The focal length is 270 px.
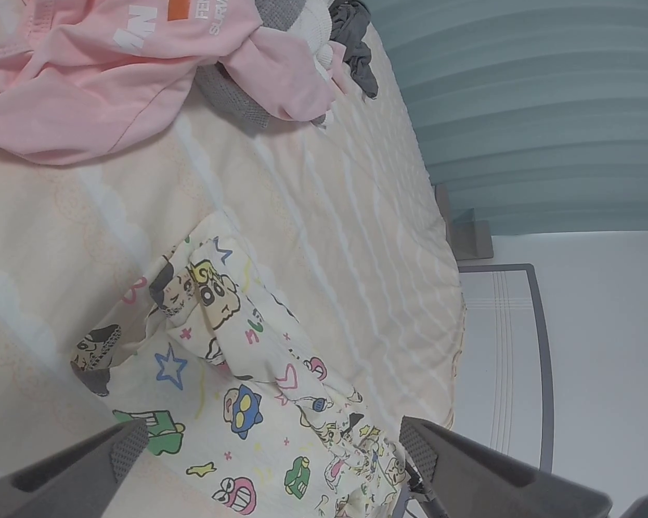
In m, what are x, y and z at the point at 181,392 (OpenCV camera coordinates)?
(-0.078, 0.074, 0.124)

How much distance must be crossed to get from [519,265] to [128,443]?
1613mm

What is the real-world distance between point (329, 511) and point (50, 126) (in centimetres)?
45.7

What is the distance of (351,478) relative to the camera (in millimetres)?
297

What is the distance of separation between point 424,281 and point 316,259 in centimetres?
48.0

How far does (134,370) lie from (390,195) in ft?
1.856

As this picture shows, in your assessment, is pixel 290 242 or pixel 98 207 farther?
pixel 290 242

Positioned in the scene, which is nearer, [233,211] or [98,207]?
[98,207]

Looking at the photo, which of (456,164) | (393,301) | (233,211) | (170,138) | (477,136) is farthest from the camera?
(456,164)

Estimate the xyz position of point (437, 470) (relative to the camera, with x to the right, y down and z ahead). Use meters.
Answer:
(0.038, 0.064, 0.067)

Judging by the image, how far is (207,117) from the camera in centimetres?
18.9

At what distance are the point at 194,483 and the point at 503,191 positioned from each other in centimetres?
176.7

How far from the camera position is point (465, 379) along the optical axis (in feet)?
2.993

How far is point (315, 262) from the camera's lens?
0.988 feet

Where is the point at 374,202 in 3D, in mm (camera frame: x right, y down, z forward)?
(91, -101, 485)

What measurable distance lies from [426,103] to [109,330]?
1.483 meters

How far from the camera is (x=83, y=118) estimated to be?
10.0 cm

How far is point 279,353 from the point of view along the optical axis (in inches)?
6.59

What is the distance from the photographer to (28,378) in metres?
0.072

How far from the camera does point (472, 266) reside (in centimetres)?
136.6

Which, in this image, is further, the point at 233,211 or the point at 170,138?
the point at 233,211

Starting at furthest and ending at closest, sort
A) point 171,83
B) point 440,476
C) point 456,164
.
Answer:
point 456,164, point 171,83, point 440,476

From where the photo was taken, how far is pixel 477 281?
4.201 feet
